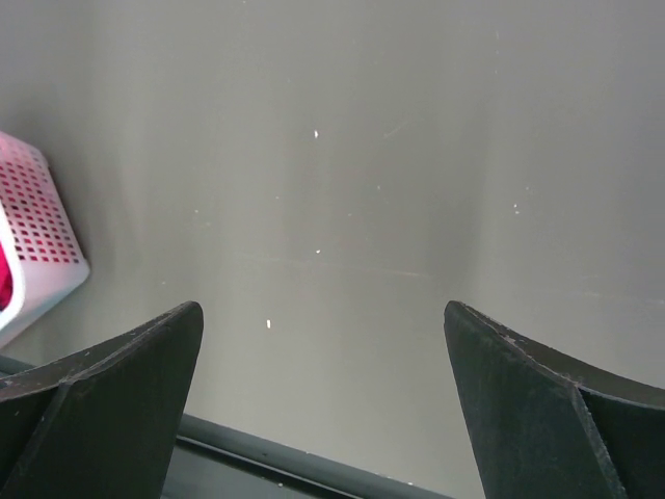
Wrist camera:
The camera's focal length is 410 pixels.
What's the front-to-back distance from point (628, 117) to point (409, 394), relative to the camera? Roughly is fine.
71 mm
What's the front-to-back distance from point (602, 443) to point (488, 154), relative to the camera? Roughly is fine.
247 mm
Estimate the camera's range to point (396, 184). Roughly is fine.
341 mm
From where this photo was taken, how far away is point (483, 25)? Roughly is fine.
308 mm
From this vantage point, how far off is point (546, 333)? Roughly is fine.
300 mm
